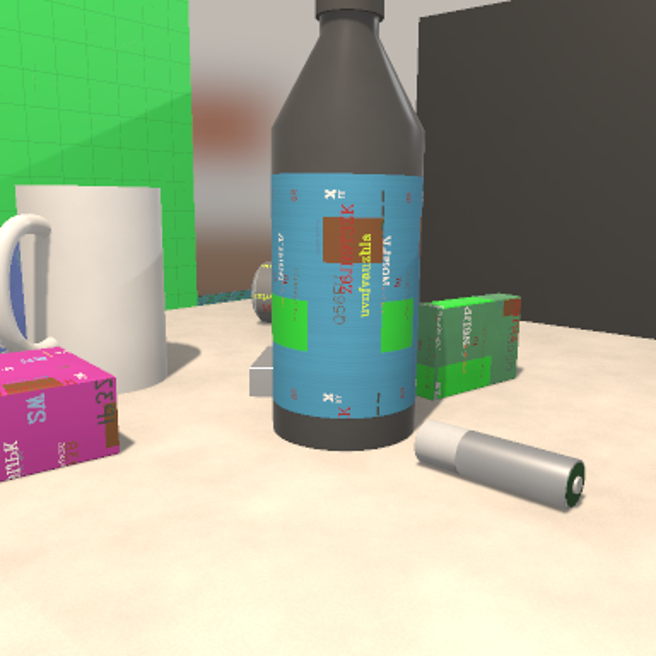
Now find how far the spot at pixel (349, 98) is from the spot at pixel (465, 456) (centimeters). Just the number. 15.0
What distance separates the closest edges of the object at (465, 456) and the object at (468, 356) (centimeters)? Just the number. 7.8
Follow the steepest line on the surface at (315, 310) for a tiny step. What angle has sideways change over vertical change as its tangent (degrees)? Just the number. 0
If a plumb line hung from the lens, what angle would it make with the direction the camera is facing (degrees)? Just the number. 79
